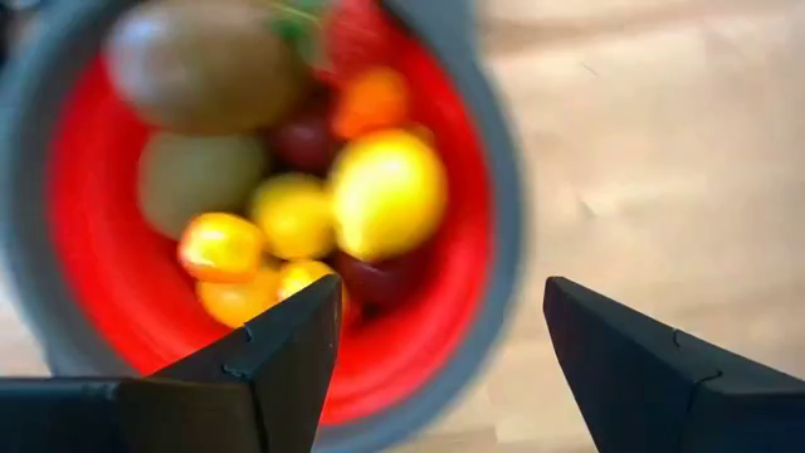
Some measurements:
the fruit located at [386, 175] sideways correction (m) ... 0.017 left
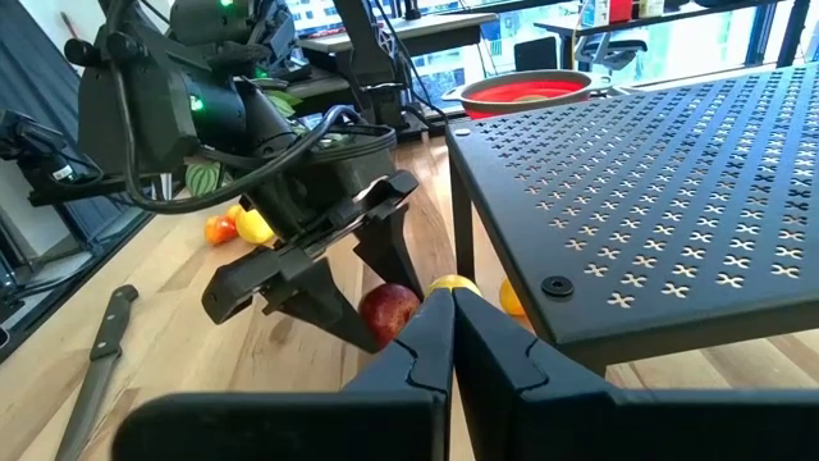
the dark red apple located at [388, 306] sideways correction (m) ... 0.032 left
